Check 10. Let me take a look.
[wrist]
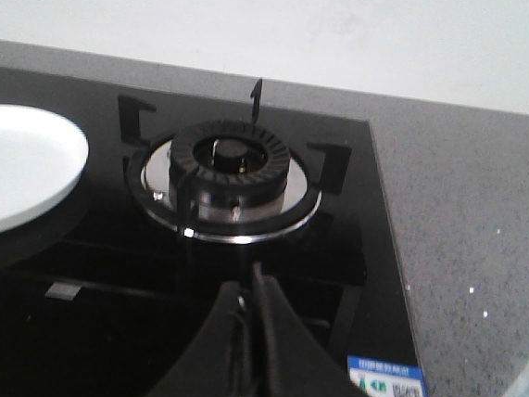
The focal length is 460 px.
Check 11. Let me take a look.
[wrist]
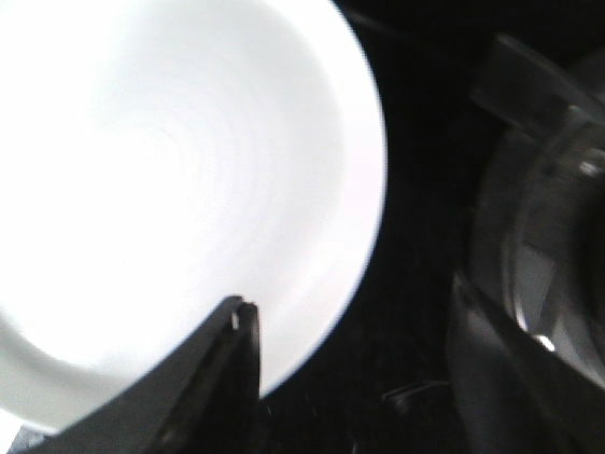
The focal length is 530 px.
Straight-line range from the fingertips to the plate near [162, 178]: 12.2 cm.
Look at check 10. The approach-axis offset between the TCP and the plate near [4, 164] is 29.8 cm.
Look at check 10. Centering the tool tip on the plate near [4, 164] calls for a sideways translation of 22.0 cm left.
